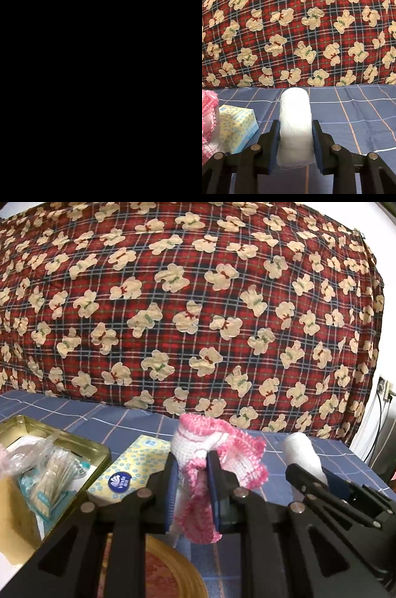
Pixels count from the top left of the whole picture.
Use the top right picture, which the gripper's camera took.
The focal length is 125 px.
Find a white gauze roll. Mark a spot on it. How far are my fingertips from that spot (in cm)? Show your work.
Where the fingertips would meet: pixel (295, 125), depth ≈ 12.9 cm
White gauze roll: pixel (295, 114), depth ≈ 11.1 cm
Ahead = object depth - fingertip depth = 11.1 - 12.9 = -1.8 cm
Right of the fingertips ≈ 0.0 cm
Down from the fingertips ≈ -1.6 cm
Distance = √(ahead² + right² + down²) = √((-1.8)² + 0.0² + (-1.6)²) = 2.4 cm
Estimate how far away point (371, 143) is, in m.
0.185
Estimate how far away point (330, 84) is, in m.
0.443
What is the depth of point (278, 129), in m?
0.104
